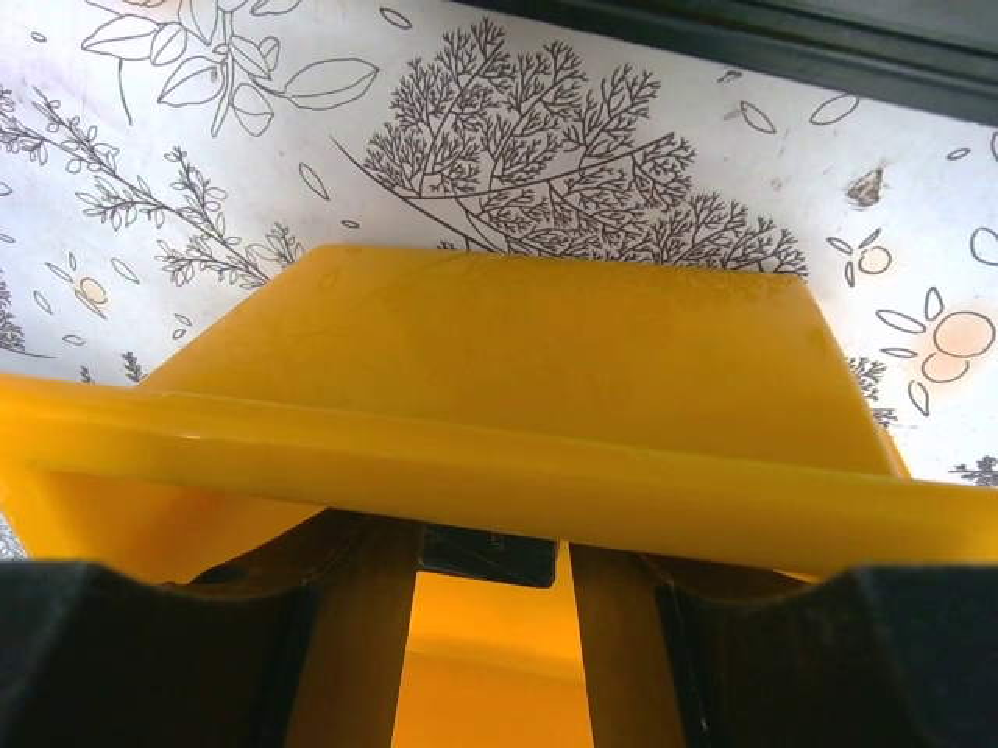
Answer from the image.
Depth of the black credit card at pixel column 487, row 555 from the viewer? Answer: 157 mm
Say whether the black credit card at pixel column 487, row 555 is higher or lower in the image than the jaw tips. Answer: lower
